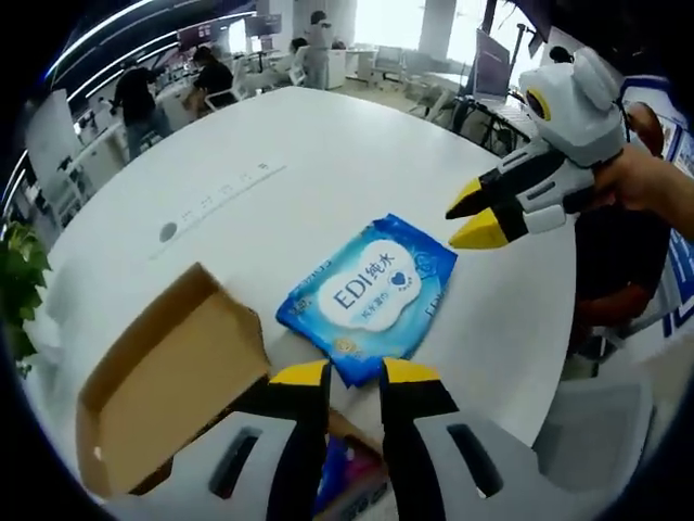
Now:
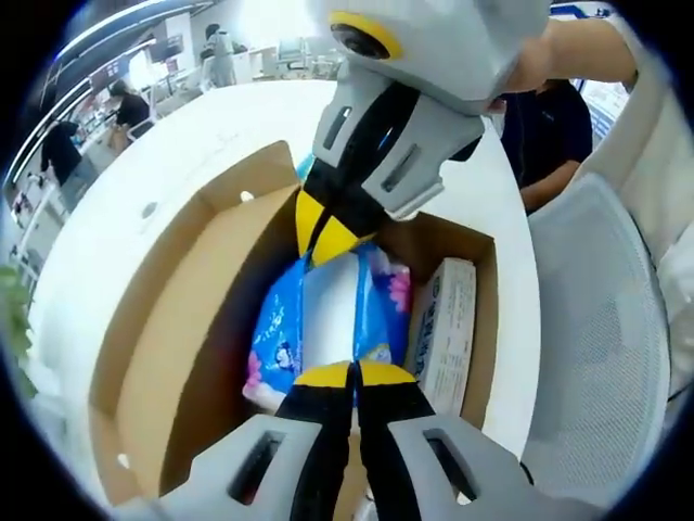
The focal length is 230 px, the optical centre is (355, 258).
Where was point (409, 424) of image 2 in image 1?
on the gripper
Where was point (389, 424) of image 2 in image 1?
on the gripper
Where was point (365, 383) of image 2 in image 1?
on the gripper
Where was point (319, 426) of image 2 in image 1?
on the gripper
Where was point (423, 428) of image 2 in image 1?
on the gripper
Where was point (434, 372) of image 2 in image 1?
out of view
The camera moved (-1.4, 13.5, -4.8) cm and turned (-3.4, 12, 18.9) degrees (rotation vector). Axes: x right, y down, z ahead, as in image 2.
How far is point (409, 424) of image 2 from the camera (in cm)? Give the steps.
In image 1: it moves with the camera, so can't triangulate
Depth ≈ 5.3 cm
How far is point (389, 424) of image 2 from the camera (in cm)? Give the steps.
In image 1: it moves with the camera, so can't triangulate
Depth ≈ 5.4 cm
